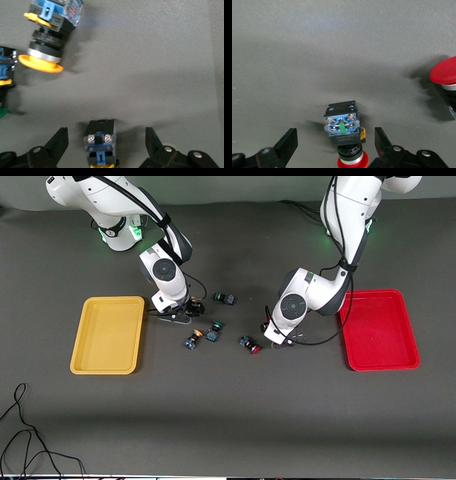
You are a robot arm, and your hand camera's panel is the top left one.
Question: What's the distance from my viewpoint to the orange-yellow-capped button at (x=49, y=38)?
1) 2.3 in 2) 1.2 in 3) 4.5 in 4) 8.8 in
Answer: 3)

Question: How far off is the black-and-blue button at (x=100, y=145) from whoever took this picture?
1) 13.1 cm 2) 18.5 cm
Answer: 1)

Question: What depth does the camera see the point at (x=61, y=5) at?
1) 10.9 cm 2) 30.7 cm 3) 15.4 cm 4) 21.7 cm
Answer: 1)

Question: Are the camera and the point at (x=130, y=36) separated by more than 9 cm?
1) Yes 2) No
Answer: 1)

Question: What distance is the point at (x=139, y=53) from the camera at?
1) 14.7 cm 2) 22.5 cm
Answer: 1)

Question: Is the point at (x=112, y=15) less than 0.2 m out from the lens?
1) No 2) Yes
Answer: 2)

